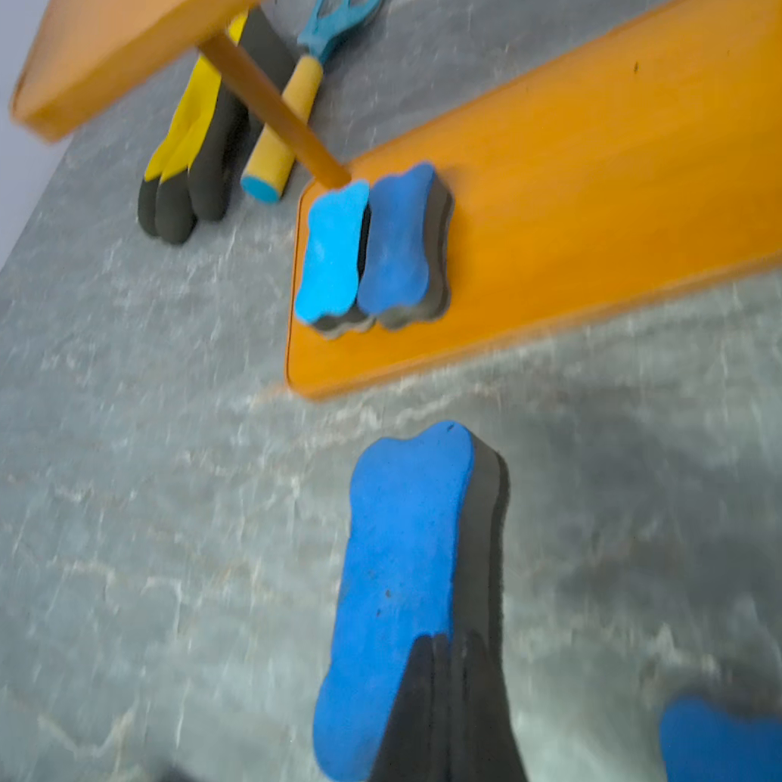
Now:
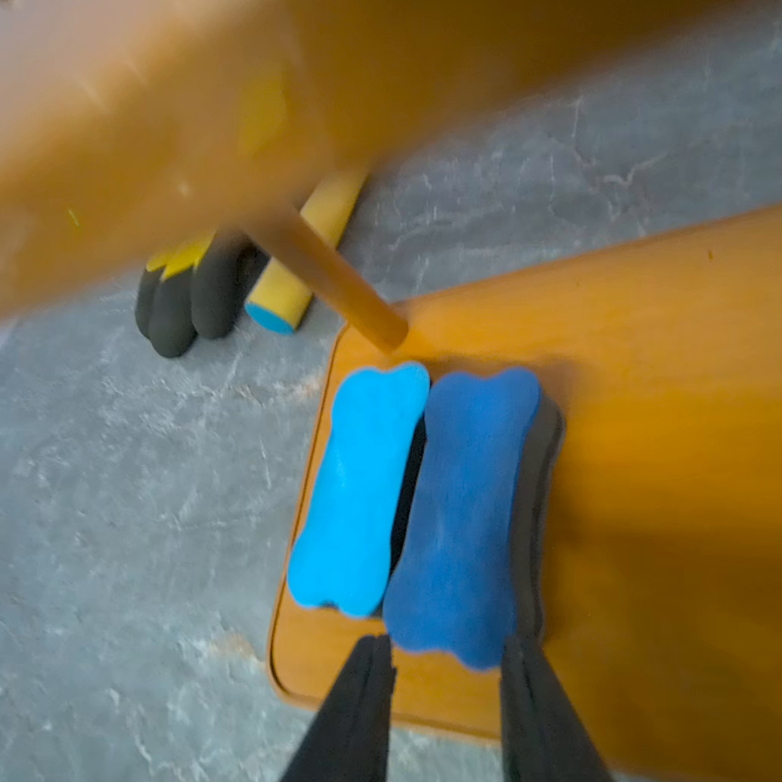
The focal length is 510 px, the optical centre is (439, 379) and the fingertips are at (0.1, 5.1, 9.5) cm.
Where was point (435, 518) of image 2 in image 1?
[382, 246]
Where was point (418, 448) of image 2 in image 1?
[367, 221]
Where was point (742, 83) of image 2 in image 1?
out of view
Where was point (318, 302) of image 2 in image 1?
[294, 176]
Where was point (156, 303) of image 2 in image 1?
[158, 202]
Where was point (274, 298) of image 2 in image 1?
[264, 169]
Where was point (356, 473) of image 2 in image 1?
[329, 247]
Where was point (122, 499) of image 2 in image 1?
[156, 348]
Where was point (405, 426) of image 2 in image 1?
[357, 212]
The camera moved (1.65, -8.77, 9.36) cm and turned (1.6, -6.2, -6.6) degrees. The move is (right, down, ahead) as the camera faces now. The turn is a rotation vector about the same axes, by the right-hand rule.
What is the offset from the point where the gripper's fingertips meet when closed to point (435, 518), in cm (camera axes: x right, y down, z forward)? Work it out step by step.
In image 1: (382, 246)
Lens distortion: small, but non-square pixels can throw off triangulation
Estimated depth: about 13.1 cm
Right of the camera: about -0.1 cm
Down from the camera: about 3.3 cm
Offset = (right, down, depth) - fingertips = (-0.1, 3.3, 13.1) - (0.1, 5.1, 9.5) = (-0.2, -1.8, 3.6) cm
Would the fingertips close on that exact spot? no
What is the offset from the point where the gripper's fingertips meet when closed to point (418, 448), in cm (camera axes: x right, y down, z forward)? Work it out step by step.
In image 1: (367, 221)
Lens distortion: small, but non-square pixels can throw off triangulation
Estimated depth: about 14.6 cm
Right of the camera: about -0.6 cm
Down from the camera: about 1.8 cm
Offset = (right, down, depth) - fingertips = (-0.6, 1.8, 14.6) - (0.1, 5.1, 9.5) = (-0.7, -3.3, 5.1) cm
Would the fingertips close on that exact spot? no
